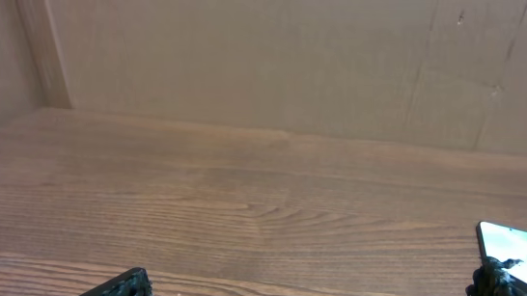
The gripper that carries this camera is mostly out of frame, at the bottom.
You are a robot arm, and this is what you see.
Query: Quick check: fingertips to the phone, along the approach axis, how far?
Result: Roughly 8.8 in
Query: Compared with the jaws, is the phone on the left or the right?
Result: Right
